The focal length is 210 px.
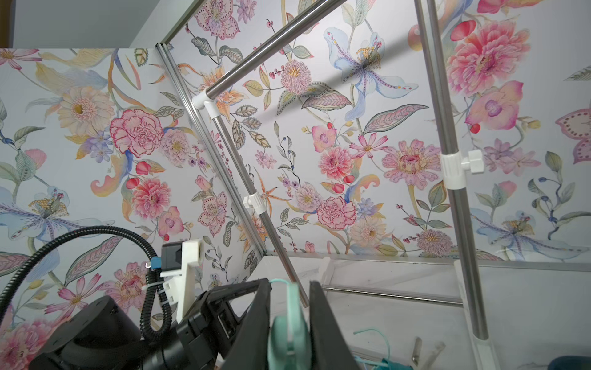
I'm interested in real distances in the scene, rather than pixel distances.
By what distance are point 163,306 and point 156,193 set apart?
1.927ft

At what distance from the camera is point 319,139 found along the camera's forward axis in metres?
0.68

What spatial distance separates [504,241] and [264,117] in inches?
31.18

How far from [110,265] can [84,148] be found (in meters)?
0.33

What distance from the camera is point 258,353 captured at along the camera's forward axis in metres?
0.06

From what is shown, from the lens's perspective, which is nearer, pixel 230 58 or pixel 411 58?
pixel 411 58

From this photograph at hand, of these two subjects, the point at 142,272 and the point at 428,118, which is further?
the point at 142,272

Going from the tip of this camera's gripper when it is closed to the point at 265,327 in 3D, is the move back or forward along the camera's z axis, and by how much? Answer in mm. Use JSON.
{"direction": "back", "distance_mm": 20}

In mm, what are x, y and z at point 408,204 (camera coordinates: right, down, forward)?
(370, 79, 639)

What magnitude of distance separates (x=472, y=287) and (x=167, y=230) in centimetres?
85.2

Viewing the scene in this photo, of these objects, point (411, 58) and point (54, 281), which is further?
point (54, 281)

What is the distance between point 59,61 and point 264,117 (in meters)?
0.60

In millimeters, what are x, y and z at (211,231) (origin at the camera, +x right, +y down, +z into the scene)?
(-330, 215, 888)

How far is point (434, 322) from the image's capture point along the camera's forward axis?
0.48 metres

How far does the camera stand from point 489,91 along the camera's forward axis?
1.481 feet

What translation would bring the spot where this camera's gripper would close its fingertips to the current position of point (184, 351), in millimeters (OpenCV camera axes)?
(-116, 128, 132)

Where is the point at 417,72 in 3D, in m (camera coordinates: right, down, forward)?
(0.309, -0.234, 0.495)

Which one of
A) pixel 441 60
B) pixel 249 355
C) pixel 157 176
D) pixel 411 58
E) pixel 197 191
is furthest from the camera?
pixel 197 191

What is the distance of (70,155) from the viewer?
22.76 inches

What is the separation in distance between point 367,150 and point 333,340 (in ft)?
2.03

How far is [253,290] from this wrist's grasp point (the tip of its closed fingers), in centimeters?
20.1

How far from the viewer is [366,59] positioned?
52.8 cm

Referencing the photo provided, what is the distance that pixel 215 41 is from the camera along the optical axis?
2.332 feet

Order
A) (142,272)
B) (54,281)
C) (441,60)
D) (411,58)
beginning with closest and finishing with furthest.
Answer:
(441,60) → (411,58) → (54,281) → (142,272)

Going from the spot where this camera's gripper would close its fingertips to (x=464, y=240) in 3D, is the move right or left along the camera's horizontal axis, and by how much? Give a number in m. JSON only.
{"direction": "right", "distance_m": 0.280}

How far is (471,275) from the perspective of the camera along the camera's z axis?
1.132 feet

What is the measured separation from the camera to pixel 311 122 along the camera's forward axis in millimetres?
667
